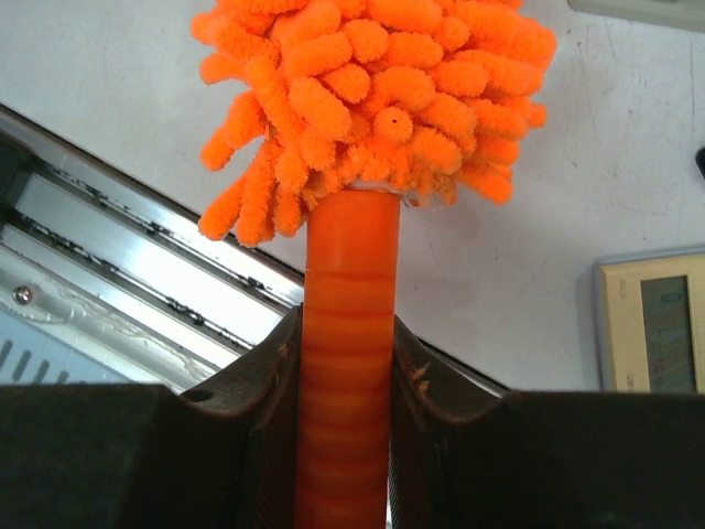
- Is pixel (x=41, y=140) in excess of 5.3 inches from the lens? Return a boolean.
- true
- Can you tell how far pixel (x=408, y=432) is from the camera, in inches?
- The camera is 3.0 inches from pixel (x=408, y=432).
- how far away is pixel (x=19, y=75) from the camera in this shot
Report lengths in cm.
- It's roughly 22.1 centimetres from the lens.
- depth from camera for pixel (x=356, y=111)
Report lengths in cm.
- Pixel (x=356, y=111) sits about 10.3 centimetres away.
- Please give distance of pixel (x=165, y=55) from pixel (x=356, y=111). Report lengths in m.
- approx 0.166 metres
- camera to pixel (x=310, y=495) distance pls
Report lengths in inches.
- I'd estimate 4.4 inches.
